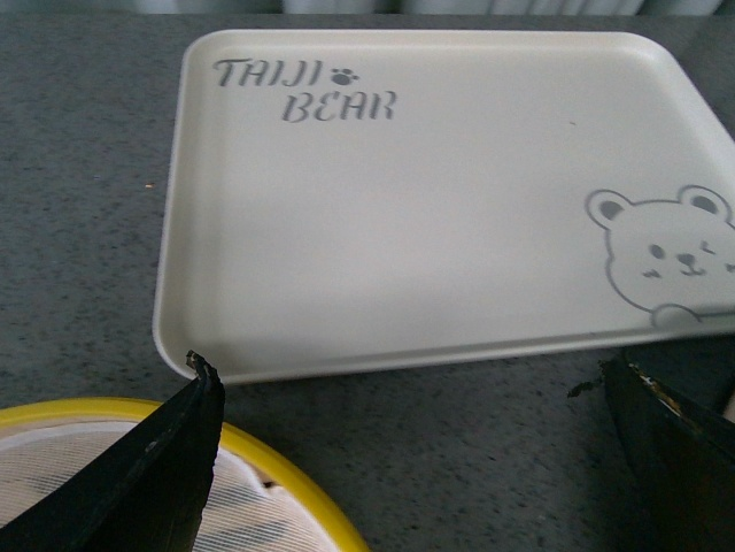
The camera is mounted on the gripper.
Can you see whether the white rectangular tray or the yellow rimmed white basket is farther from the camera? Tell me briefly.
It's the white rectangular tray.
